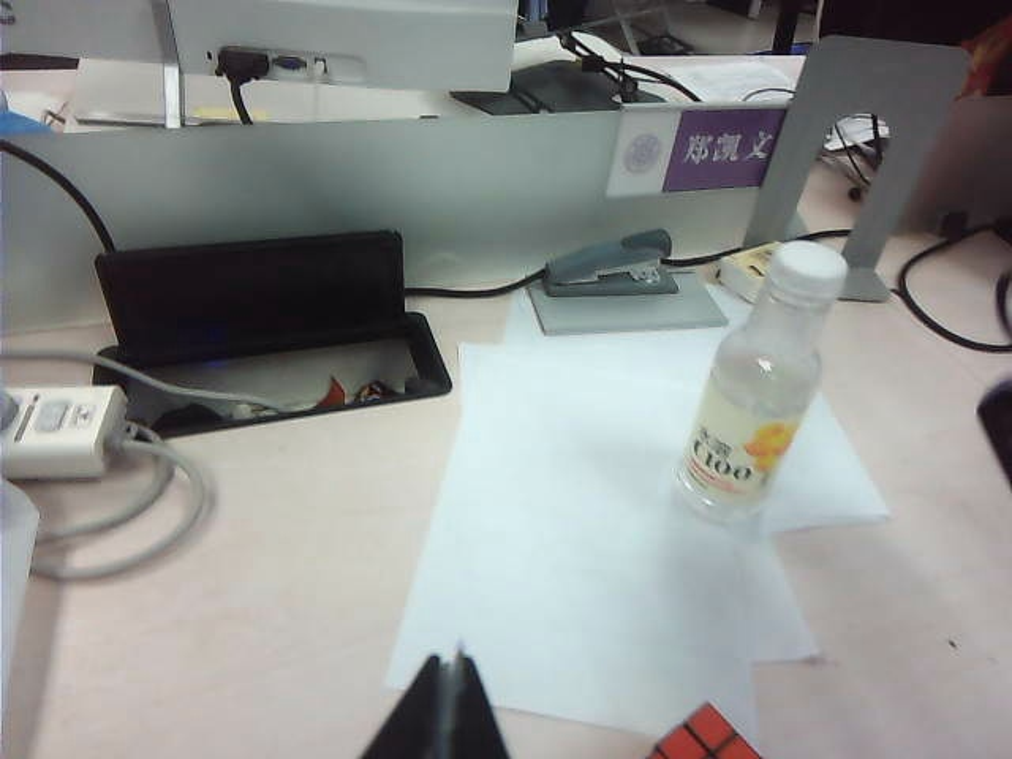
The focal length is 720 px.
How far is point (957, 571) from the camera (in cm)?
49.8
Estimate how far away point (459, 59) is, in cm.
69.9
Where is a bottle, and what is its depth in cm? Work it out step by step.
Position in the image: (764, 375)
Edge pixels: (714, 365), (812, 396)
Size in the image = sqrt((812 - 714)**2 + (396 - 365)**2) = 103 px
Physical size ~ 6.0 cm
Depth = focal length * physical size / size in the image = 720 * 6.0 / 103 = 41.9 cm
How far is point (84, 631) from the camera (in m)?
0.410
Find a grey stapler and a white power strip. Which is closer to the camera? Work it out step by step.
Grey stapler: at (623, 268), depth ~ 69.7 cm
White power strip: at (57, 430), depth ~ 46.3 cm
Compare the depths: 46.3 < 69.7
Answer: white power strip
